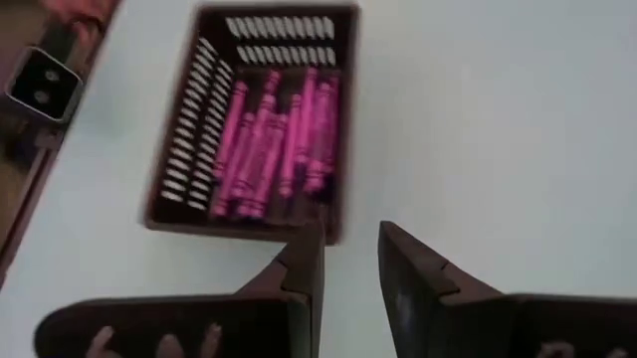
Camera distance of the spot at pixel column 426, row 34? [cm] Just the number. -> 25.8
i need the depth for the spot at pixel column 148, row 30
[cm] Just the number. -> 28.7
How far away from the viewer does the spot at pixel column 114, row 180 sit? [cm] Just the number. -> 24.5
Which is the more faraway one, the spot at pixel column 140, row 49 or the spot at pixel column 314, row 151? -> spot at pixel column 140, row 49
Work out how far the spot at pixel column 604, row 222 is from the camera's viewpoint. [cm] Just the number. -> 20.4
Give me the depth of the spot at pixel column 259, row 19. [cm] Just the number. -> 22.4
